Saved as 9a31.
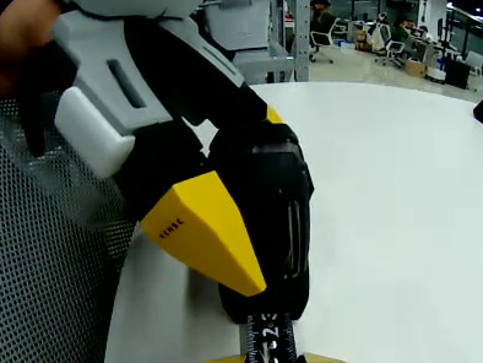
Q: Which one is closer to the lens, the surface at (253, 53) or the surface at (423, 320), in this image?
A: surface at (423, 320)
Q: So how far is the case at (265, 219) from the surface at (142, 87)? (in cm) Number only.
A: 6.9
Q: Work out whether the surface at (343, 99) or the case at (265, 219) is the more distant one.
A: surface at (343, 99)
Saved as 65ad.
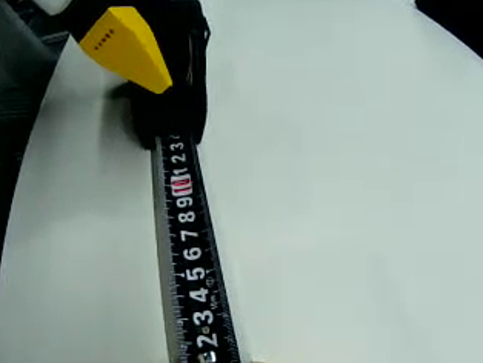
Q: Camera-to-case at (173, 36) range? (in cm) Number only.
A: 16.1
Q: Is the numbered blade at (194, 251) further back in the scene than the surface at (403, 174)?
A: No
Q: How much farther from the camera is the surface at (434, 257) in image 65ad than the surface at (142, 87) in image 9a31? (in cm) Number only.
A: 7.8
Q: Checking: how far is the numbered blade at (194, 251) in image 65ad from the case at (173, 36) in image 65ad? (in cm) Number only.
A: 11.3
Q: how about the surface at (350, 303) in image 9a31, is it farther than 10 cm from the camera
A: Yes
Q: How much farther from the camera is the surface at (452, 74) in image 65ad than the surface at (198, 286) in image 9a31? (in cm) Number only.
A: 17.0
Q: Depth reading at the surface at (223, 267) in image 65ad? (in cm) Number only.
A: 15.1
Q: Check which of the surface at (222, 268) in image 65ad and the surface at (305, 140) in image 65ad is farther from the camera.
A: surface at (305, 140) in image 65ad
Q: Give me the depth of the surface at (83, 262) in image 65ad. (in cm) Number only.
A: 14.5
